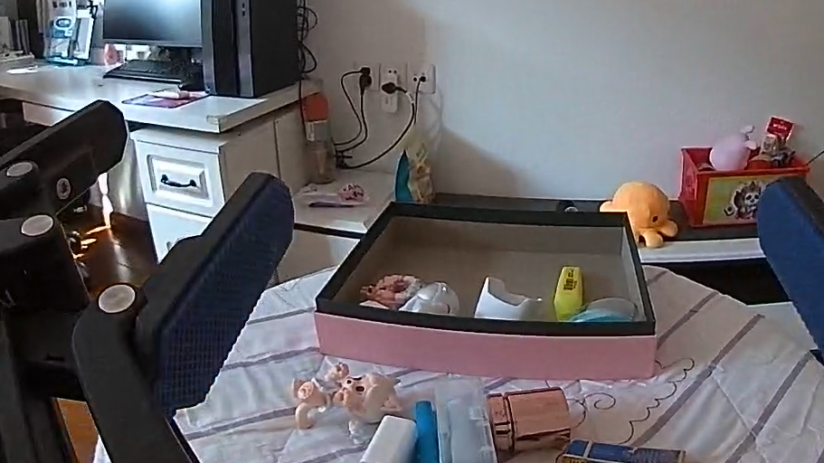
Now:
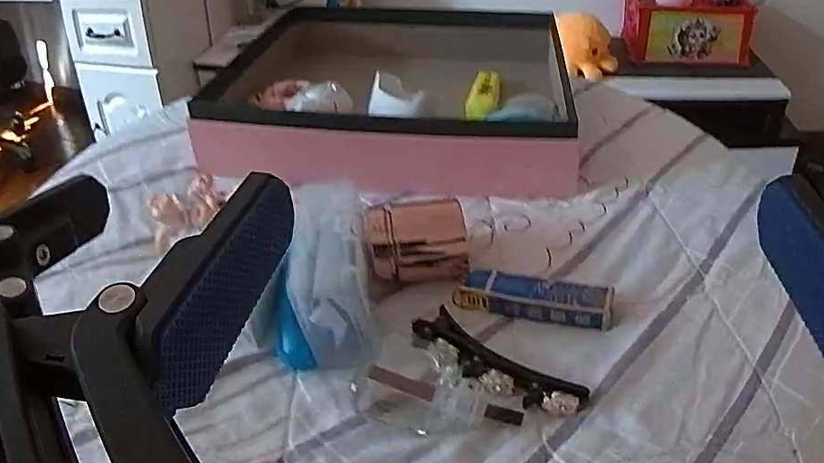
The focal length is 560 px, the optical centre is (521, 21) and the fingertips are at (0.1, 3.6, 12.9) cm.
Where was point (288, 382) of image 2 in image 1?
out of view
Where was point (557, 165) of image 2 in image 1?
[637, 354]
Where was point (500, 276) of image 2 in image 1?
[595, 445]
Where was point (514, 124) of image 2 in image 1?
[601, 324]
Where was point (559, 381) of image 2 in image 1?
out of view
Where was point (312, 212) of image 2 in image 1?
[441, 398]
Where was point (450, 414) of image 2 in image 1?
out of view
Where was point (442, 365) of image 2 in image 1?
out of view
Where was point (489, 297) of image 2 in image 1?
[586, 461]
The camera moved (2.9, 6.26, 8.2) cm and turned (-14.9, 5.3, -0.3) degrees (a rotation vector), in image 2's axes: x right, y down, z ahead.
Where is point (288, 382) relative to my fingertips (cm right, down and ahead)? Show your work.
Match in image 1: out of view, so can't triangulate
Estimated depth ≈ 20.5 cm
Right of the camera ≈ -11.0 cm
Down from the camera ≈ 16.9 cm
From the fingertips = (right, down, depth) − fingertips = (-11.0, 16.9, 20.5) − (0.1, 3.6, 12.9) = (-11.1, 13.3, 7.6) cm
Between the fingers? no
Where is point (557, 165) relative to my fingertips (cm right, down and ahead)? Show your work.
Match in image 1: (637, 354)
Lens distortion: too large to triangulate
Estimated depth ≈ 36.1 cm
Right of the camera ≈ 2.4 cm
Down from the camera ≈ 9.5 cm
From the fingertips = (right, down, depth) − fingertips = (2.4, 9.5, 36.1) − (0.1, 3.6, 12.9) = (2.3, 5.9, 23.2) cm
Between the fingers? no
